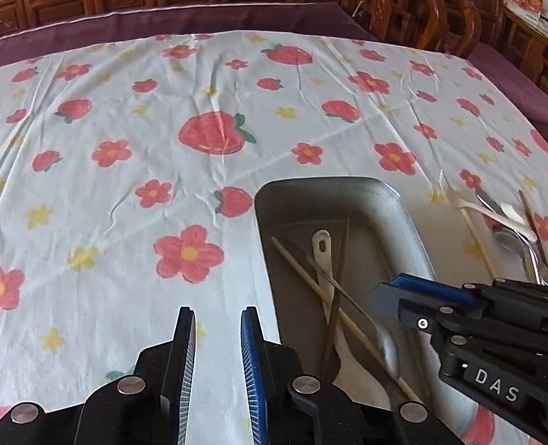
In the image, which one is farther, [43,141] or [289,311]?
[43,141]

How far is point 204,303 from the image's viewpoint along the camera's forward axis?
0.823ft

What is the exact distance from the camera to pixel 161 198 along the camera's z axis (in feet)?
1.009

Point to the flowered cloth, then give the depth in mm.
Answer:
(82, 163), 324 mm

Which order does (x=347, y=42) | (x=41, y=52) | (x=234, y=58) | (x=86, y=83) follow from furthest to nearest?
(x=41, y=52)
(x=347, y=42)
(x=234, y=58)
(x=86, y=83)

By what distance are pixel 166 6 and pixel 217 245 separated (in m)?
1.084

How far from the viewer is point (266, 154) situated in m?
0.361

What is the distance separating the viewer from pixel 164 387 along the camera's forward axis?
0.077m

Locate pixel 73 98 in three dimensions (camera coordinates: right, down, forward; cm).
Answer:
(-26.5, -17.2, 39.6)

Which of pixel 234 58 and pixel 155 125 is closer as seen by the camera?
pixel 155 125

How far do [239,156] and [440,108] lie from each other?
35.3 cm

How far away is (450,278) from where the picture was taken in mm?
296

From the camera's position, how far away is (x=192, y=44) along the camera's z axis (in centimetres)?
51.9

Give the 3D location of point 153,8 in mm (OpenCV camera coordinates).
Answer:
(-362, -701, 937)

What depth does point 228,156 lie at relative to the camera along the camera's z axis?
35.2cm

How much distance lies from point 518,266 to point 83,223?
1.460 feet

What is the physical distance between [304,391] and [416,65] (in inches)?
26.50

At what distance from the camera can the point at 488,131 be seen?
19.08 inches
